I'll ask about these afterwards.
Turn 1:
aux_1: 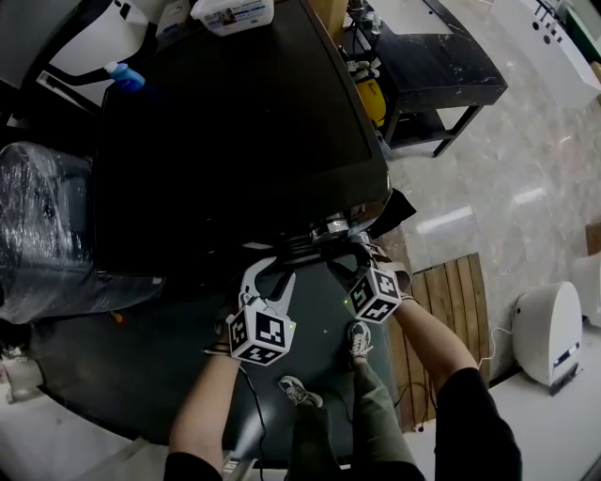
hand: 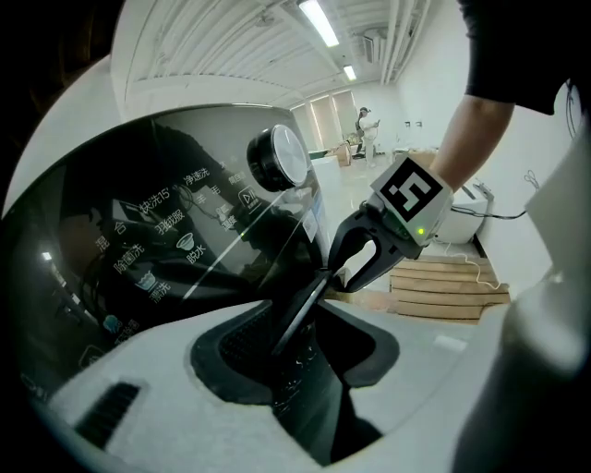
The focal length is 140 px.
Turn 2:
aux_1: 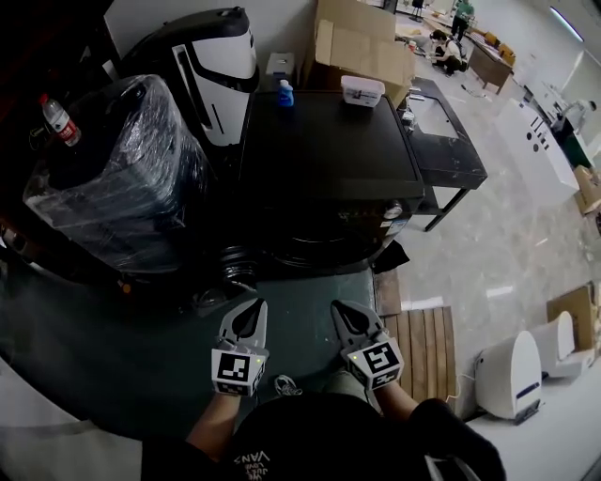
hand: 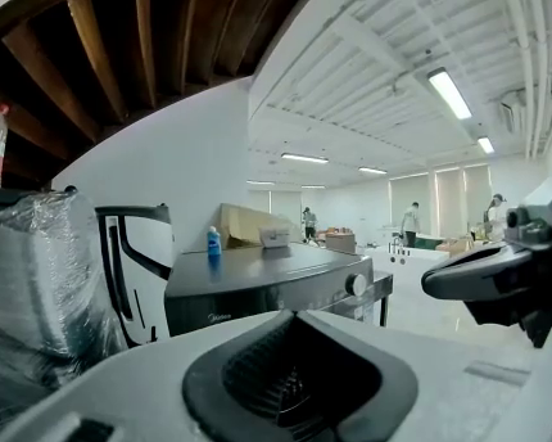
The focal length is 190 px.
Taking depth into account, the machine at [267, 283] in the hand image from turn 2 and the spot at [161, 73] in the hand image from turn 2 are 168.1cm apart.
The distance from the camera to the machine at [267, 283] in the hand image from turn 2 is 42.0cm.
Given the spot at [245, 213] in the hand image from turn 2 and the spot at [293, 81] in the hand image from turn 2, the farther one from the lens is the spot at [293, 81] in the hand image from turn 2.
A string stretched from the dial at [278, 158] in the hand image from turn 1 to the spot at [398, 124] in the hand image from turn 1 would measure 537.5cm.
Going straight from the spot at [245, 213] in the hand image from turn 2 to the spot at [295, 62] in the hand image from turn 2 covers 142.6cm.
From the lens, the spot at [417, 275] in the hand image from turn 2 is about 269.8cm away.
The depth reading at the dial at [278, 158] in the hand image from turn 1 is 10.9cm.
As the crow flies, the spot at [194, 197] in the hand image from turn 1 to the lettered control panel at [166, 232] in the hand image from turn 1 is 2.4cm.
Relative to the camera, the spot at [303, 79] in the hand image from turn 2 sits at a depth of 197.9cm.
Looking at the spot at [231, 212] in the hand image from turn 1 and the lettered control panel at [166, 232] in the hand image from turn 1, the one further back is the spot at [231, 212] in the hand image from turn 1.
